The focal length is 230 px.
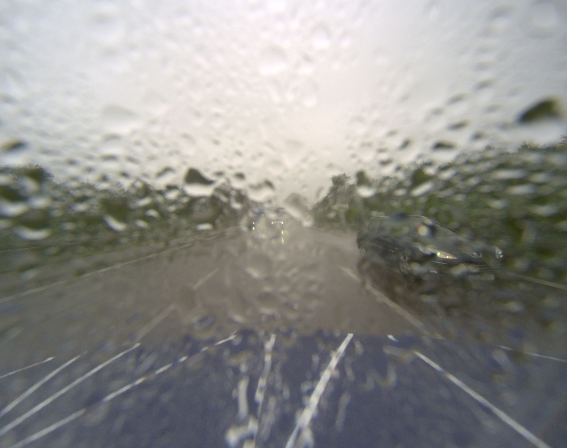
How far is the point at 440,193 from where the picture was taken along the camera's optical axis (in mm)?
38764

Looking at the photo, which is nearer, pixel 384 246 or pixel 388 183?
pixel 384 246

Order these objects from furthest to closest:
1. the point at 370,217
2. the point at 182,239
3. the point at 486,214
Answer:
the point at 182,239 → the point at 370,217 → the point at 486,214

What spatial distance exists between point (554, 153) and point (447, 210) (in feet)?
96.4

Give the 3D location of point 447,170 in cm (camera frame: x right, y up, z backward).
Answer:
(2814, 925, -4025)

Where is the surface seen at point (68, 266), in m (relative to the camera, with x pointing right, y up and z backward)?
(-8.72, -1.71, -8.86)

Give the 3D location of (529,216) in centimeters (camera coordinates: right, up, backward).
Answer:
(717, 22, -696)

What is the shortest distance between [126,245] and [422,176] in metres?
50.5

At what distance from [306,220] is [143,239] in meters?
37.2

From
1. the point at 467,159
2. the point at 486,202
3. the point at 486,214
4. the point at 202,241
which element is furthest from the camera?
the point at 467,159

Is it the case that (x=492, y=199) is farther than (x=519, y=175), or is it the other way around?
(x=519, y=175)

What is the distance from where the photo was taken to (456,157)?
40.2m

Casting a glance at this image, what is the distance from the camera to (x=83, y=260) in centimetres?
1008

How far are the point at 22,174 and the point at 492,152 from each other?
12891 cm

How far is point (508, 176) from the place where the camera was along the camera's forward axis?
3060 centimetres

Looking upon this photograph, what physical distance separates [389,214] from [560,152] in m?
25.3

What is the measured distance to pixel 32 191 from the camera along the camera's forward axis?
249 feet

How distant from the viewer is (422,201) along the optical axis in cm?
1381

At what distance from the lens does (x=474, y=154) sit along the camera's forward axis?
3846 centimetres

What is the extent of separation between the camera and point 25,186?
240 feet

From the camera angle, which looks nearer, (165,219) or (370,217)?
(370,217)

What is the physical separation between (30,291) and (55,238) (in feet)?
34.0

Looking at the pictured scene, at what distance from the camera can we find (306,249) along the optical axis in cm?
1163
